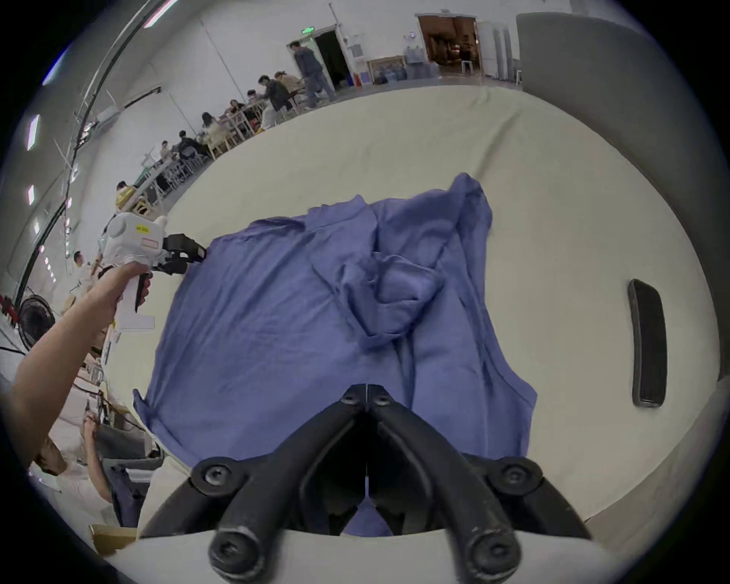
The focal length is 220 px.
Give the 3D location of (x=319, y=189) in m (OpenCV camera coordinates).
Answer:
(-0.082, -0.184, 0.356)

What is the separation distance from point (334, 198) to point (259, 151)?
0.671 meters

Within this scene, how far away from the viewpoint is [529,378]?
0.453ft

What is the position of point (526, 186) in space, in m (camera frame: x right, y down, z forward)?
(0.244, -0.160, 0.241)

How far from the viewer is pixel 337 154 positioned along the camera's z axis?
1.396 feet

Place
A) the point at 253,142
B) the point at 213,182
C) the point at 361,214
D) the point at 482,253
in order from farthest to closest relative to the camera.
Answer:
1. the point at 253,142
2. the point at 213,182
3. the point at 361,214
4. the point at 482,253

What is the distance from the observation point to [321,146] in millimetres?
486

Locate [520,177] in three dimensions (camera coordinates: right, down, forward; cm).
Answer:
(24.7, -18.2, 25.2)

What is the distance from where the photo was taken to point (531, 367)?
142mm

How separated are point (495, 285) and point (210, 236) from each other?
0.554 meters

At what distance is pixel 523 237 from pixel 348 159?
14.05 inches

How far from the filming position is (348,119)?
1.910 ft

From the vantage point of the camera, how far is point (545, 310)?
6.31 inches

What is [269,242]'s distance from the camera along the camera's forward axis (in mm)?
322

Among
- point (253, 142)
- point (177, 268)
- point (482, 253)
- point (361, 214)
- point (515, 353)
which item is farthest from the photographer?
point (253, 142)

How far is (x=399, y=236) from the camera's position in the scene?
0.228m

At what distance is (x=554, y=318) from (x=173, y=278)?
69.1cm

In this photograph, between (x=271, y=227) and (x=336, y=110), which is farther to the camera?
(x=336, y=110)

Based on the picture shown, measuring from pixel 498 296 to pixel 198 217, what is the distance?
77.3cm

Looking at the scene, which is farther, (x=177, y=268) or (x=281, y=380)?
(x=177, y=268)

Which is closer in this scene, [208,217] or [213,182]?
[208,217]

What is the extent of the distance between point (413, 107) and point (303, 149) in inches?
15.29

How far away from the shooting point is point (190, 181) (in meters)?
4.094
